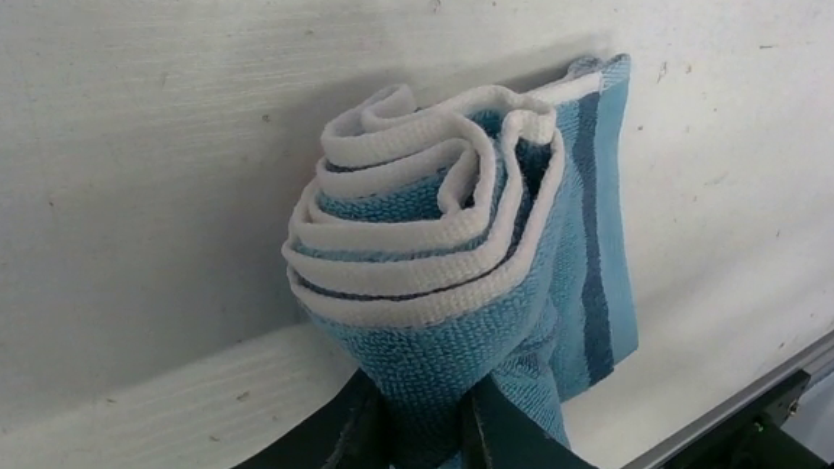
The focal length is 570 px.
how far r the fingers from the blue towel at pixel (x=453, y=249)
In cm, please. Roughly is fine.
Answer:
5
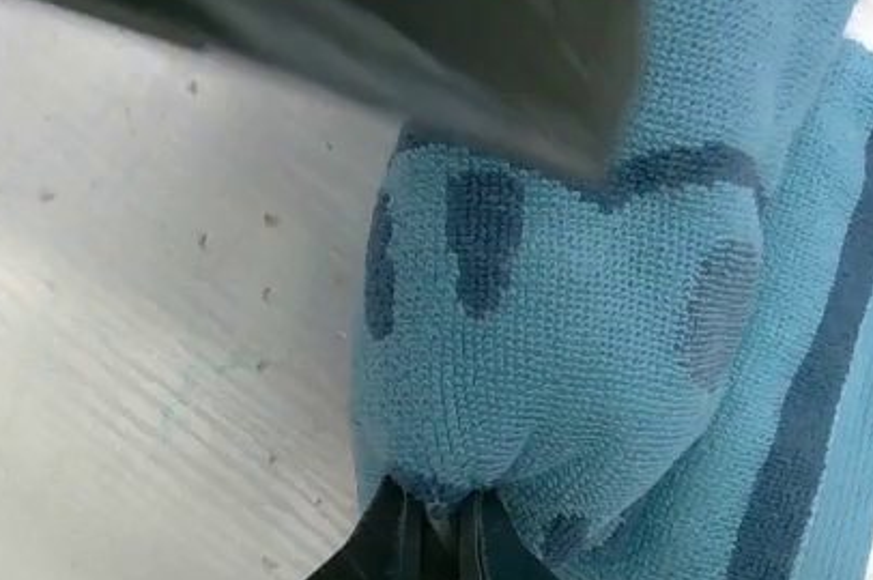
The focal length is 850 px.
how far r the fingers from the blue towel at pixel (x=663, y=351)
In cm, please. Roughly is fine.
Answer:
5
